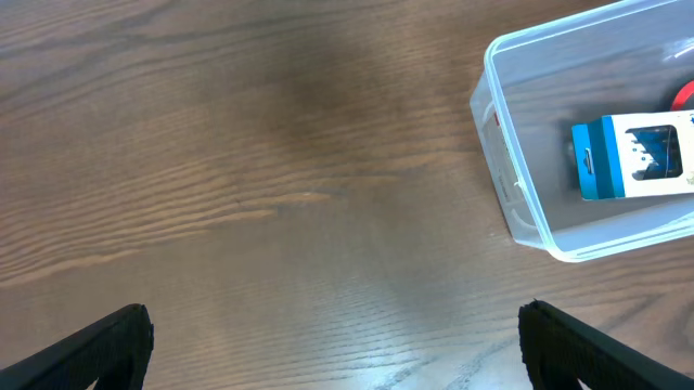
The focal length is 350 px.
**Which direction, left or right, aligns the end effector with the container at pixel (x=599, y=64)?
(A) right
(B) left**
A

**Does the TCP fall short of the container after 20 cm along its heading?
(A) Yes
(B) No**
A

**Point the gripper at the container: going by the camera picture, up or down?
(A) up
(B) down**
A

